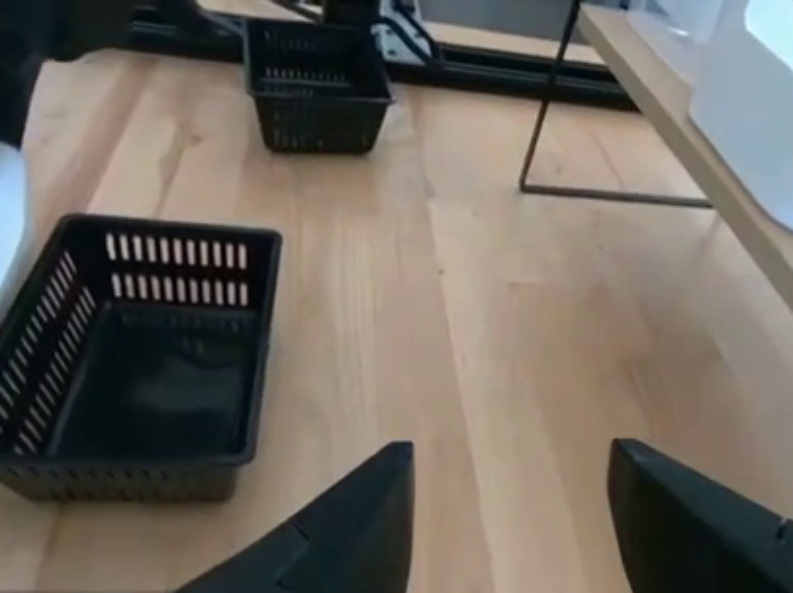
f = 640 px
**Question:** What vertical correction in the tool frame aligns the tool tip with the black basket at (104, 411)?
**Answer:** down 7.8 cm

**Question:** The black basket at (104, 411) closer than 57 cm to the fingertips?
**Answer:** yep

